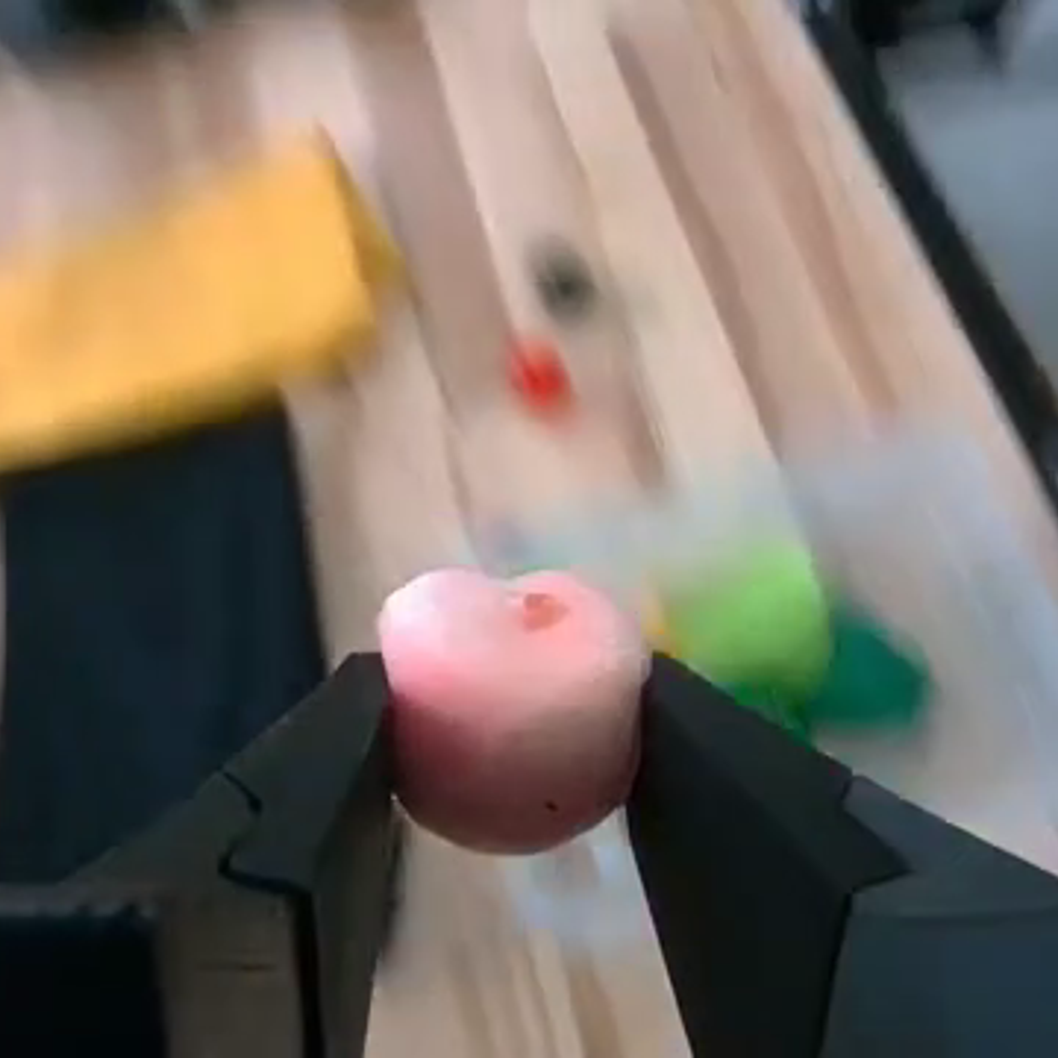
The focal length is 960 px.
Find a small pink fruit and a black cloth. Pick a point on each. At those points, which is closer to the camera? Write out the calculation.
Small pink fruit: at (518, 659), depth ≈ 9.6 cm
Black cloth: at (166, 650), depth ≈ 38.5 cm
Depths: 9.6 < 38.5
Closer: small pink fruit
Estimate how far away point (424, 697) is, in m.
0.097
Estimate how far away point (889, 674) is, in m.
0.307
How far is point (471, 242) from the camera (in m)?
0.458
